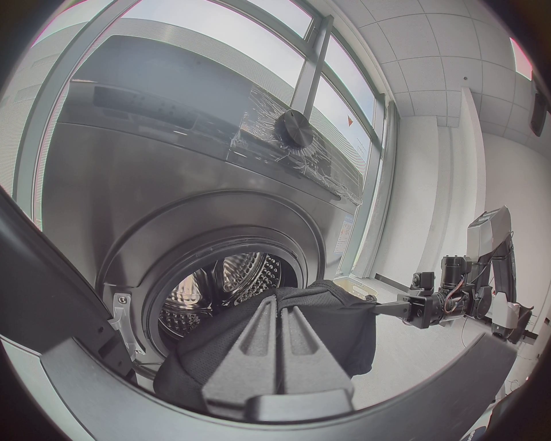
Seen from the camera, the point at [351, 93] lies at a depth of 118.9 centimetres.
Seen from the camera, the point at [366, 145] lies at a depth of 169.6 centimetres.
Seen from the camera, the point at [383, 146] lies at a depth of 180.7 centimetres.
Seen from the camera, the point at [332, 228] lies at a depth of 33.3 centimetres.
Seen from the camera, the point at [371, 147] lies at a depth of 176.1 centimetres.
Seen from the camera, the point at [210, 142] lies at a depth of 14.5 centimetres.
